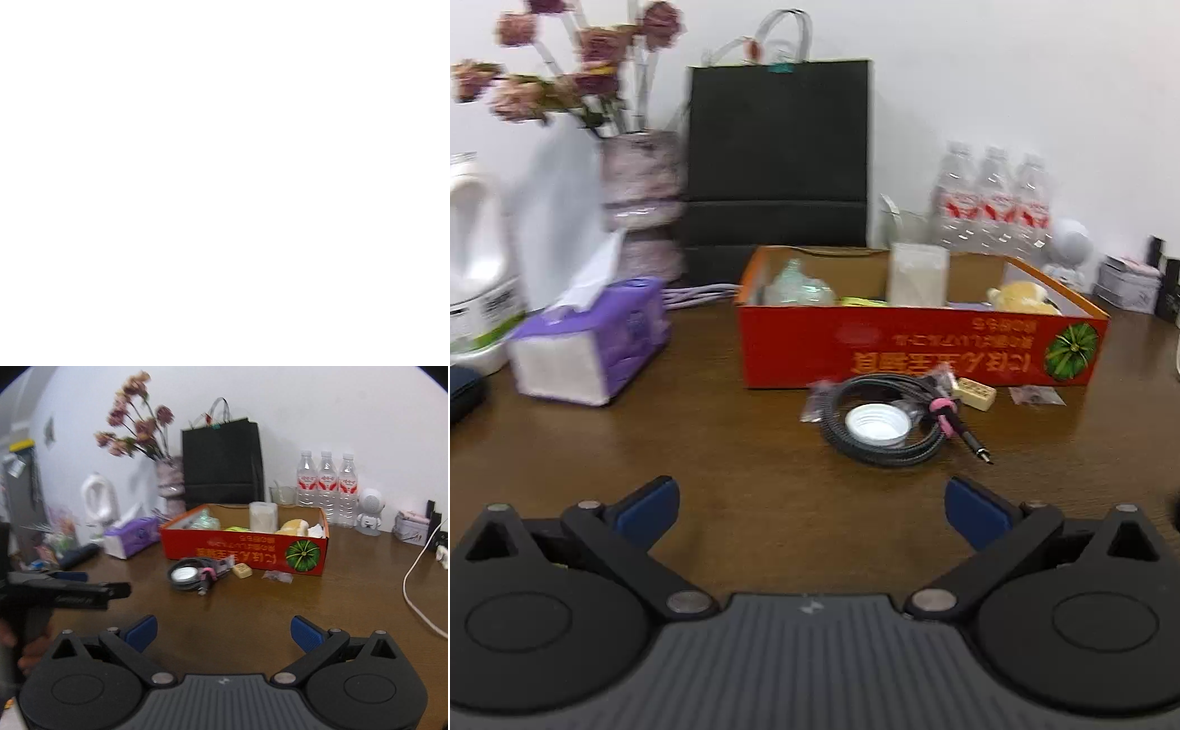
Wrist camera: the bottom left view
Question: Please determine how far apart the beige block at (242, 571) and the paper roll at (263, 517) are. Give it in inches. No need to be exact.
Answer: 7 inches

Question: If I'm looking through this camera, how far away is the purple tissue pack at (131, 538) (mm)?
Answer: 470 millimetres

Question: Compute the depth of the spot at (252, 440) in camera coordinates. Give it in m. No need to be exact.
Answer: 0.50 metres

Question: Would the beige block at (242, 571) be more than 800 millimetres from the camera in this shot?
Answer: No

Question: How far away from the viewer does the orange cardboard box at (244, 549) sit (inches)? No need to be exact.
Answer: 14 inches

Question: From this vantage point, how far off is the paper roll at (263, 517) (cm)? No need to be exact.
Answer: 47 centimetres

